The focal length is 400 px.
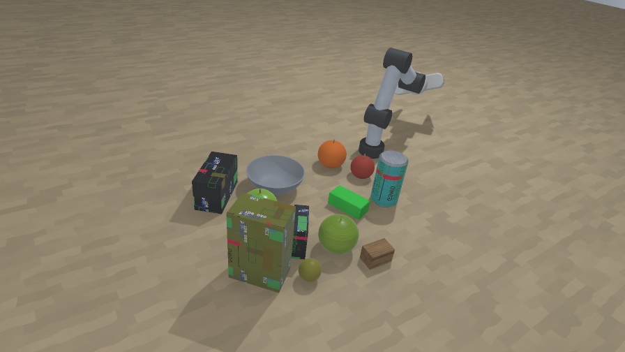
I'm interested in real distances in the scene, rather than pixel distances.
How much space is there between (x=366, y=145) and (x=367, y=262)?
0.421 m

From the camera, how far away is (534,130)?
138.3cm

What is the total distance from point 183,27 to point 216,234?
153.1 cm

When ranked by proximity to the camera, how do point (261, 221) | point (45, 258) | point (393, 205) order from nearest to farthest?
point (261, 221)
point (45, 258)
point (393, 205)

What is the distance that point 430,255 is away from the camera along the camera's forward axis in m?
0.825

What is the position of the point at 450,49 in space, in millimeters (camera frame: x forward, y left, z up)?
(2123, -738, 671)

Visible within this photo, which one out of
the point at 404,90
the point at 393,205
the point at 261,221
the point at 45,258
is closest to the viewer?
the point at 261,221

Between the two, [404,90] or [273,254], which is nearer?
[273,254]

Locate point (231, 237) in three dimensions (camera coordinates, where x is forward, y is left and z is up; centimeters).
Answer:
(66.9, 13.6, -10.4)

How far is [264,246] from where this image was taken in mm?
658

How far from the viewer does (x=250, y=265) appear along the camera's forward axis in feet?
2.273

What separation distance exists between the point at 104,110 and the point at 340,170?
0.744 meters

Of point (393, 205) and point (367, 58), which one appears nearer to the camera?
point (393, 205)

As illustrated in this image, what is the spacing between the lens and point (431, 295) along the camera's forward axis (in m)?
0.738

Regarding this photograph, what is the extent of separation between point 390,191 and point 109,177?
0.658 metres

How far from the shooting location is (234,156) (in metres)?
0.922

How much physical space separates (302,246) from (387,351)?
0.778 ft

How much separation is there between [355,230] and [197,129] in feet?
2.042

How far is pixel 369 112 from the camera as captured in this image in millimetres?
1065

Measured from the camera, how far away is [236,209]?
650mm

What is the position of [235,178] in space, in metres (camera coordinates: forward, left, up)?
(0.942, 0.182, -0.006)

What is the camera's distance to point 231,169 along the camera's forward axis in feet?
2.924
